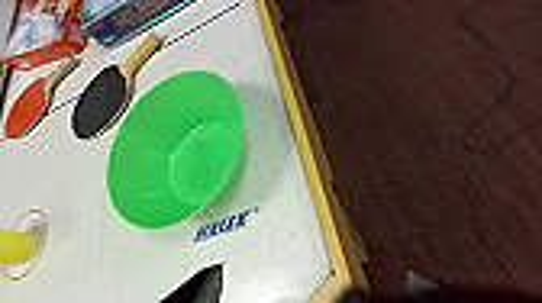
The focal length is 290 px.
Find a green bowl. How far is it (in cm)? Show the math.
Pixel: (175, 149)
Opposite edges: (142, 100), (210, 201)
Span in the image = sqrt((210 - 142)^2 + (201 - 100)^2) = 122 px
Real span: about 16.7 cm
Depth = focal length * real span / span in the image = 290 * 16.7 / 122 = 39.7 cm
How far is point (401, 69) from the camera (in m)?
1.156
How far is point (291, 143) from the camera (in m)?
0.358
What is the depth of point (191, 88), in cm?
38.5
